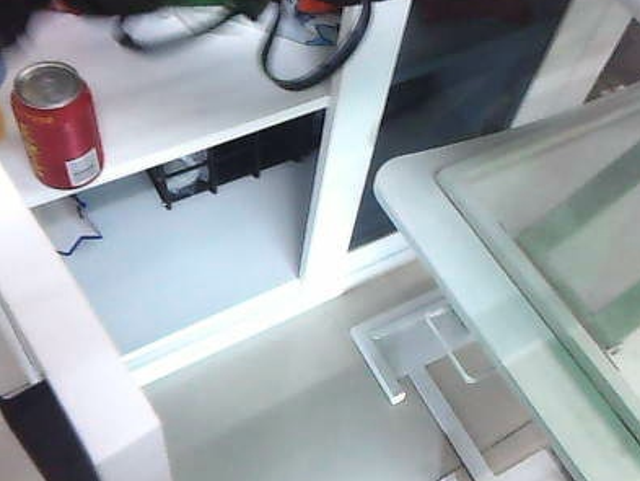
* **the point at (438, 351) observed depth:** 1206 millimetres
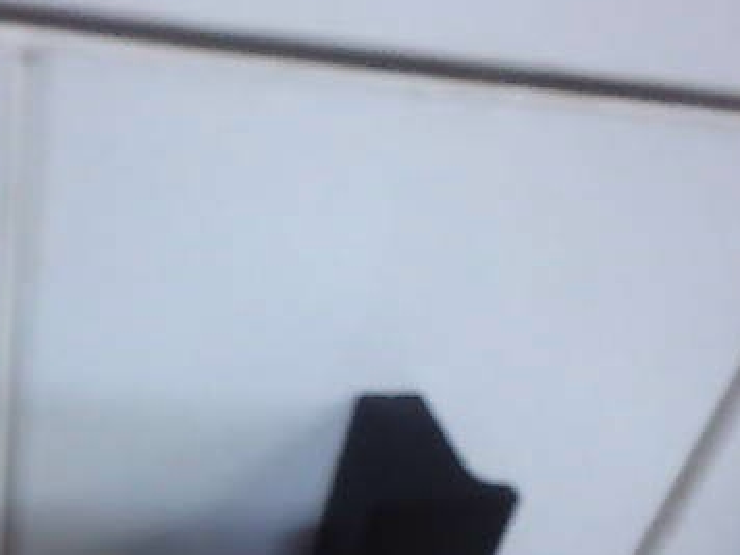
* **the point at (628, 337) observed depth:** 96 millimetres
